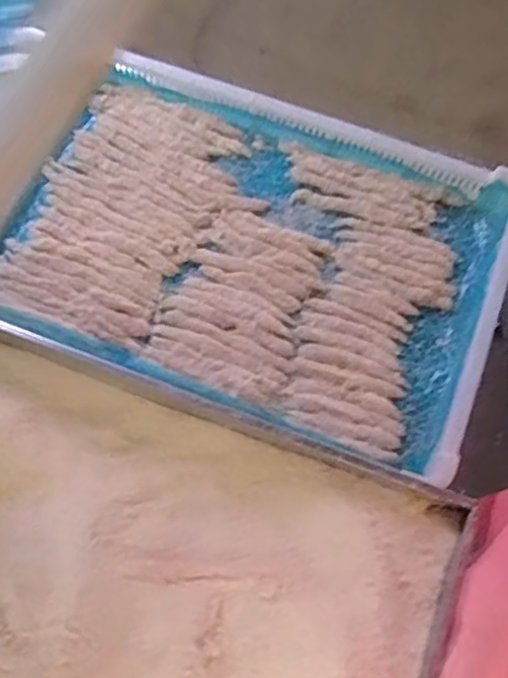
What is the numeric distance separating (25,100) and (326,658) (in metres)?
0.506

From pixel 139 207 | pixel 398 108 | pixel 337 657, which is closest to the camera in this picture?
pixel 337 657

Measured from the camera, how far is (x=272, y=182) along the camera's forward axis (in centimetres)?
79.0

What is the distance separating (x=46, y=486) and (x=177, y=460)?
13.3cm

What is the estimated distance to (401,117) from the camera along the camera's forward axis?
2.071m

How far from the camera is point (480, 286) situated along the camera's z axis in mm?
741

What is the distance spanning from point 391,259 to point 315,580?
0.359 meters

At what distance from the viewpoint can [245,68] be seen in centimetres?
210.6

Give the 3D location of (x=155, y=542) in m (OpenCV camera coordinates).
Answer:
(-0.096, 0.199, 0.637)

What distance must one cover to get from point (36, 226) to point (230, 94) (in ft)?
0.905

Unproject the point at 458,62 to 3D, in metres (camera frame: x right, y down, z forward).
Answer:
(0.561, -0.755, 1.832)

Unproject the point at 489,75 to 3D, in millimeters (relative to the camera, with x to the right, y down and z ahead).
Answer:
(635, -709, 1803)

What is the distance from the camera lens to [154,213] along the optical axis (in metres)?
0.766

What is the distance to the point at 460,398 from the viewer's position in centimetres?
66.4

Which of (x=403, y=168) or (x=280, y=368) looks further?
(x=403, y=168)

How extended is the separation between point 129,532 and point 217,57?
6.024ft

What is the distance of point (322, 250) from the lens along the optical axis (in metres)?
0.751

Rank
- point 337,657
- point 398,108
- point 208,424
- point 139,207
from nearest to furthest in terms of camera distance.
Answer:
point 337,657
point 208,424
point 139,207
point 398,108

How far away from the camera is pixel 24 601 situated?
0.596m

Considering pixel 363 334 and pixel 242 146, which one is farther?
pixel 242 146

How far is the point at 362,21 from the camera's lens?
1954 mm

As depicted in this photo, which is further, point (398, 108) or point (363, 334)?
point (398, 108)

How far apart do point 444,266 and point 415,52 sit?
1381mm
